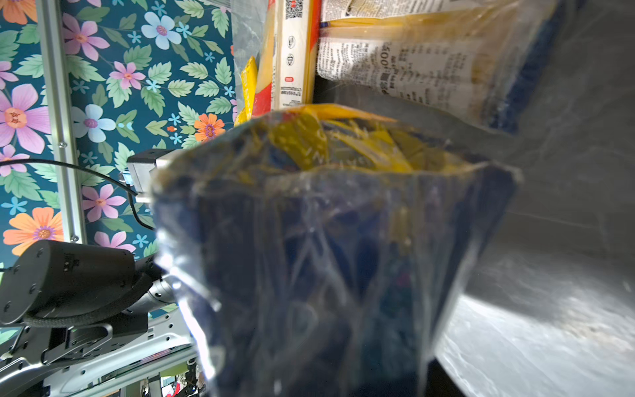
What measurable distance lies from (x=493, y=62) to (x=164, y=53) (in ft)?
2.739

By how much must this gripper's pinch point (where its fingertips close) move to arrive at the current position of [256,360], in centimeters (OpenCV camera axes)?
(-1.7, -1.2, -4.1)

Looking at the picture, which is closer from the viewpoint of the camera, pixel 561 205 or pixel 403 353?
pixel 403 353

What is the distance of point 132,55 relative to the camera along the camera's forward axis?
604 millimetres

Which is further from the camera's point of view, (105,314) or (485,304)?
(105,314)

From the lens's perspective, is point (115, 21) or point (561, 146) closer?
point (561, 146)

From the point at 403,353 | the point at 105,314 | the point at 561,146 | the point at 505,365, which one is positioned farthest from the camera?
the point at 105,314

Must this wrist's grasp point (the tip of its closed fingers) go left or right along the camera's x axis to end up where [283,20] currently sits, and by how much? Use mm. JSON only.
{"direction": "left", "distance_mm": 51}

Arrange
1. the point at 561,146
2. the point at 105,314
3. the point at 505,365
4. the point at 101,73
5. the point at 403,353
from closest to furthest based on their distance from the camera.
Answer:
the point at 403,353 → the point at 561,146 → the point at 505,365 → the point at 105,314 → the point at 101,73

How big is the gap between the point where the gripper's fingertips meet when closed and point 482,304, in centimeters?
11.5

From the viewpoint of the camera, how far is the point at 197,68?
2.249 feet

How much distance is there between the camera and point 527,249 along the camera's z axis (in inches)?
4.92

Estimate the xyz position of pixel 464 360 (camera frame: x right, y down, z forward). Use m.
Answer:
(0.095, 0.114, 0.159)

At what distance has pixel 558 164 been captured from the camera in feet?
0.366

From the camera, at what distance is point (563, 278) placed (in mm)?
114

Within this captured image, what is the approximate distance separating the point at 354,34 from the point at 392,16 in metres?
0.041

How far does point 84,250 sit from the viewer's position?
0.660ft

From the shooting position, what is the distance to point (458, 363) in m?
0.163

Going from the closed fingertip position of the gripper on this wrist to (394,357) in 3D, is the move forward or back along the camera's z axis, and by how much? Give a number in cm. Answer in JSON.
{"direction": "back", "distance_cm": 4.1}

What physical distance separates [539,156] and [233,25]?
776mm

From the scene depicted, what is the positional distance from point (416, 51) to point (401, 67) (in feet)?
0.045

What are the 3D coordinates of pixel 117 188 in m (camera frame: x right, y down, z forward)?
(-0.590, -0.008, 0.610)

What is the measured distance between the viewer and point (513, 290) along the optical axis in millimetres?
132

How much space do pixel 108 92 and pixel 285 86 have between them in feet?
2.115

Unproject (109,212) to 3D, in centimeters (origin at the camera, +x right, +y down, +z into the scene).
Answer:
(-60.7, 5.5, 60.6)

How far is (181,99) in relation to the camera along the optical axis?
66.9cm

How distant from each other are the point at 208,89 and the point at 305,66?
621mm
